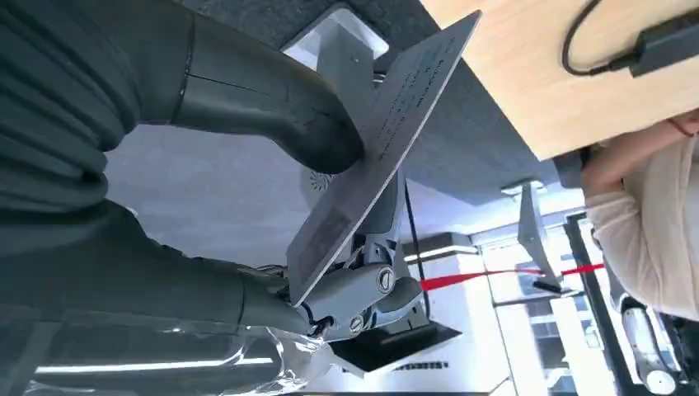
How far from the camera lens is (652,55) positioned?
0.953 feet

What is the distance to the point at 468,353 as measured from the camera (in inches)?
175.16

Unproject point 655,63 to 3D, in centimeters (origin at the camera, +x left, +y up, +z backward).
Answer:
(-25.9, 11.7, -30.0)

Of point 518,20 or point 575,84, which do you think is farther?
point 575,84

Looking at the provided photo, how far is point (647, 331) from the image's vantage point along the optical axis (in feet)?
4.31

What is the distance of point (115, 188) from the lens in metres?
2.09

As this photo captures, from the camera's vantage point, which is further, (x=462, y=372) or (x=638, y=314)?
(x=462, y=372)

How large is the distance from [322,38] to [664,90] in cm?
101.3

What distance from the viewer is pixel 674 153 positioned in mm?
680

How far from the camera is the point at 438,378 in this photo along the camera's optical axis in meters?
4.51

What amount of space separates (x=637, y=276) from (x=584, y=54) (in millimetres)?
620

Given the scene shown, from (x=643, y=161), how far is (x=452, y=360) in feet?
14.37

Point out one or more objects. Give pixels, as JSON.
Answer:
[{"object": "grey card", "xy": [382, 154]}]

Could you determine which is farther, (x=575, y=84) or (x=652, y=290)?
(x=652, y=290)

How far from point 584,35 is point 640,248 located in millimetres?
630

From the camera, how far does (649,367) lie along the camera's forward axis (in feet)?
4.23

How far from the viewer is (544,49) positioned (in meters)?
0.28

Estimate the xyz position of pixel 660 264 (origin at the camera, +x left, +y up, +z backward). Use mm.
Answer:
(-599, -123, -681)
